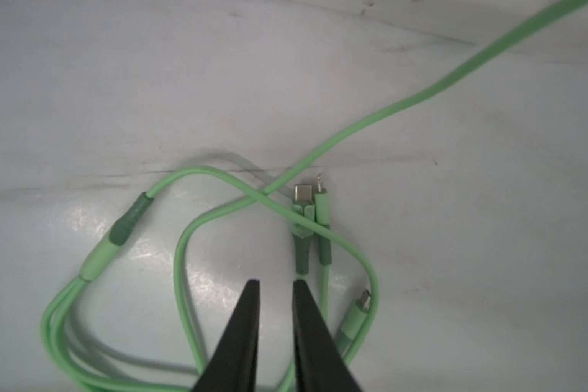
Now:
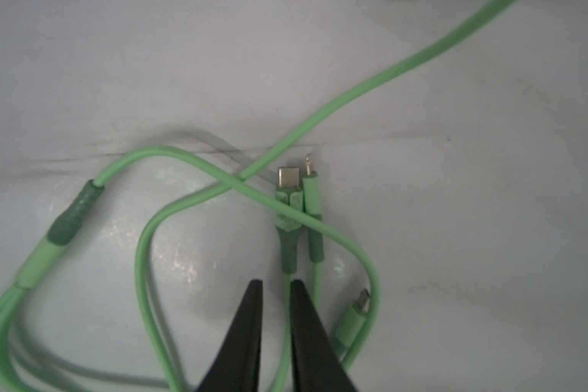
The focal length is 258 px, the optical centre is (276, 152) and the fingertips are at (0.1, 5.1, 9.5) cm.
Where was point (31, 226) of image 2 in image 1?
[89, 230]
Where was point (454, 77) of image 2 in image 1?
[443, 114]
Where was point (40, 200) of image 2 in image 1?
[97, 208]
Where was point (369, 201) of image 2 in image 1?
[370, 214]
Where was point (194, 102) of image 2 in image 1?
[226, 130]
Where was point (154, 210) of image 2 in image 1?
[191, 218]
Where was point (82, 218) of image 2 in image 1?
[135, 224]
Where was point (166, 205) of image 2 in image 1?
[201, 215]
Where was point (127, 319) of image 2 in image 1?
[164, 312]
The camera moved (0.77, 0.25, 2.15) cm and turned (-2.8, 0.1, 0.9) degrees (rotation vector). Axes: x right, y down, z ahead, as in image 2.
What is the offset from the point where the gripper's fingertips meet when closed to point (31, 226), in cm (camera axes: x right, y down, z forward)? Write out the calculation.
In image 1: (89, 230)
Lens distortion: small
Corrected for the turn = (89, 230) rotated by (2.8, -0.1, -0.9) degrees = (92, 219)
Disparity in x = 92 - 31 = 61 px
Pixels from centre = 92 - 276 = -184 px
Depth = (focal length * move right - pixels from centre * move ahead) / disparity = (258 * 0.77 - (-184) * 2.15) / 61 = (198.66 - (-395.6)) / 61 = 594.26 / 61 = 9.7 cm
Right of the camera ≈ -9.3 cm
Down from the camera ≈ 2.6 cm
Offset = (right, down, depth) - fingertips = (-9.3, 2.6, 9.7) - (0.1, 5.1, 9.5) = (-9.4, -2.5, 0.2) cm
Would closing now pinch that exact spot? no
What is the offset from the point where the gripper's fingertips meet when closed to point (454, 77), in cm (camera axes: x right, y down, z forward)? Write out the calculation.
In image 1: (443, 114)
Lens distortion: small, but non-square pixels can throw off triangulation
Depth ≈ 10.1 cm
Right of the camera ≈ 7.0 cm
Down from the camera ≈ -2.7 cm
Offset = (right, down, depth) - fingertips = (7.0, -2.7, 10.1) - (0.1, 5.1, 9.5) = (6.9, -7.8, 0.6) cm
Would closing now pinch that exact spot? no
